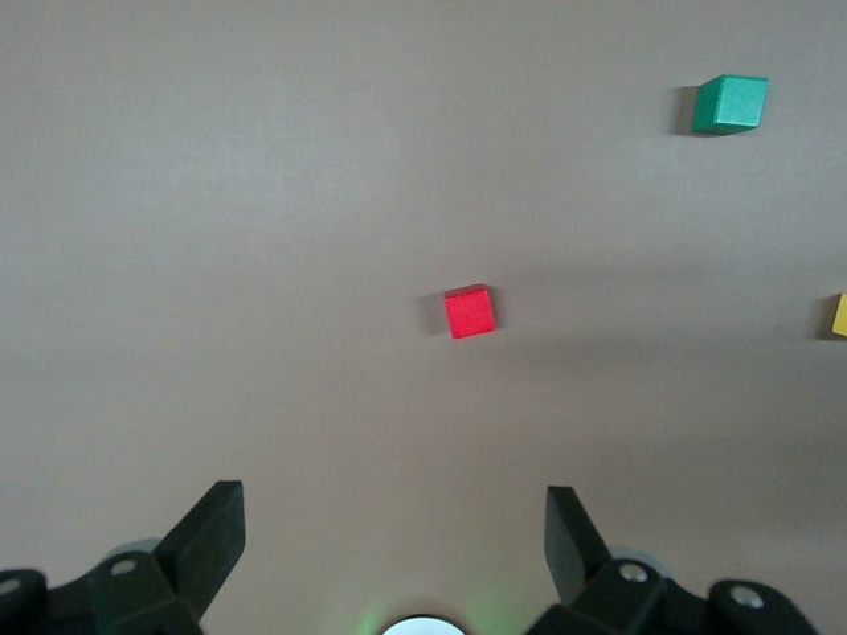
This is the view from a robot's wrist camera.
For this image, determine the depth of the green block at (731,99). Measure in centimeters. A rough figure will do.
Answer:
About 53 centimeters.
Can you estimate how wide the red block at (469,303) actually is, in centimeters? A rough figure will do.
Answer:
5 centimeters
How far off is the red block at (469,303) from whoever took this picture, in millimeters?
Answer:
Maybe 581 millimeters.
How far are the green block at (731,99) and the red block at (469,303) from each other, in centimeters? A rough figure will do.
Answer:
That's roughly 35 centimeters.
